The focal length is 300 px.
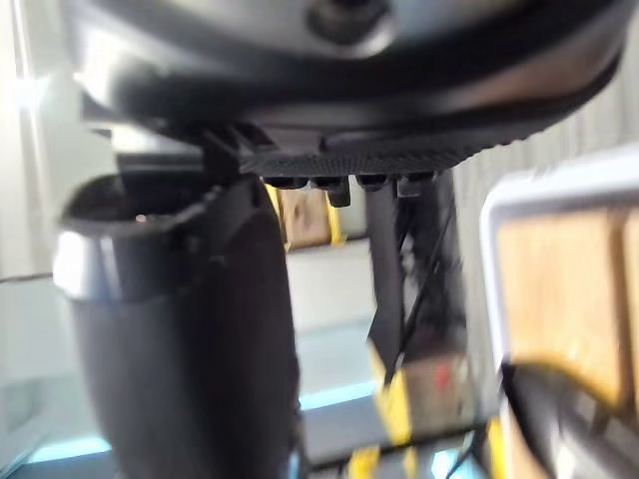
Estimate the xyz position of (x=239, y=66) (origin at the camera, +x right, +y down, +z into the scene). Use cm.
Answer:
(-1.3, -2.7, 4.4)

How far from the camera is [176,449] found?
2.02 inches

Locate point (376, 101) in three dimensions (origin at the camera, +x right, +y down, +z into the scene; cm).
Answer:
(0.8, -2.4, 4.9)

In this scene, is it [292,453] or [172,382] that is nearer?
[172,382]

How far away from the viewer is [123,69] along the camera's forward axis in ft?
0.15

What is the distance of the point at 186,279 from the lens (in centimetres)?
4.6

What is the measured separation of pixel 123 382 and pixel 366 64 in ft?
0.20

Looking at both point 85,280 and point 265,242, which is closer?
point 85,280

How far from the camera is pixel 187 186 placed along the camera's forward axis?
0.05 meters

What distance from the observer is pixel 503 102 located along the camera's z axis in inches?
2.05

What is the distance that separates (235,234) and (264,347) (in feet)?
0.08

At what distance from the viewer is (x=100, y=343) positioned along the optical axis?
0.145 ft

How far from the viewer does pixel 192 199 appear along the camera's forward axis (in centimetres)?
5.2

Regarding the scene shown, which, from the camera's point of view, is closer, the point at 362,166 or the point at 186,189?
the point at 186,189

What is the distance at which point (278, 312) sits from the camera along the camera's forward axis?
6.6 cm

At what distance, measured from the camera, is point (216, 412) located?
53 mm

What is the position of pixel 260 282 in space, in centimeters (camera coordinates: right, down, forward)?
(-1.3, 0.7, 6.0)

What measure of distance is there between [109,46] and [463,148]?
6.7 cm

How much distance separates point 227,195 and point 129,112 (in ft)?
0.07

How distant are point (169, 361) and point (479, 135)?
0.07 metres
